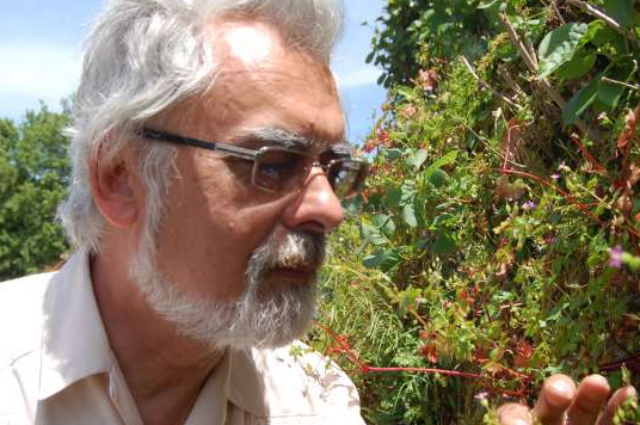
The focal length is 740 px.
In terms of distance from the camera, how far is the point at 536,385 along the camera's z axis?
160 centimetres

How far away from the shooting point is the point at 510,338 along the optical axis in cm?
175

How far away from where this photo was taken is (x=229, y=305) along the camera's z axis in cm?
184

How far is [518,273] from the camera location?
1.74 metres

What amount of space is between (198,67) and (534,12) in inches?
37.9

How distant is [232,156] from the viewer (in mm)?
1812

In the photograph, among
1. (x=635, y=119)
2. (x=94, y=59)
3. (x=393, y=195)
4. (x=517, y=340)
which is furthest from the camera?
(x=393, y=195)

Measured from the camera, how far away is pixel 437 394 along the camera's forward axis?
2.58 m

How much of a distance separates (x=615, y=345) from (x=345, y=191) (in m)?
0.97

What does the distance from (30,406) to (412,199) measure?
1323mm

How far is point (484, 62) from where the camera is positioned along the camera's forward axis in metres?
2.35

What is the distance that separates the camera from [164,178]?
1.89 meters

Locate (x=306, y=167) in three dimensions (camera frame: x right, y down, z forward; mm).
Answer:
(-35, -113, 1867)

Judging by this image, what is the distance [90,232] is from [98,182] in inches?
7.5

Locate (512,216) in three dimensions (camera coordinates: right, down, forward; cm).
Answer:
(47, 1, 180)

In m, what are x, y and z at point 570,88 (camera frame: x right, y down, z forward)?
(0.63, -0.31, 1.85)

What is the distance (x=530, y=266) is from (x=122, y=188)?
43.1 inches

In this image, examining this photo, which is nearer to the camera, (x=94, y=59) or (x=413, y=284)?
(x=94, y=59)

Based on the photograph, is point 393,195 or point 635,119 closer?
point 635,119

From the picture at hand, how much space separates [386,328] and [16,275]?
133 feet

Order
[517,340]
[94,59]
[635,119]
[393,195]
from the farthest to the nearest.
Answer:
[393,195]
[94,59]
[517,340]
[635,119]

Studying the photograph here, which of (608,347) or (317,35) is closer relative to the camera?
(608,347)

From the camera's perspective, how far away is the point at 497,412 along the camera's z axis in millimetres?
1392
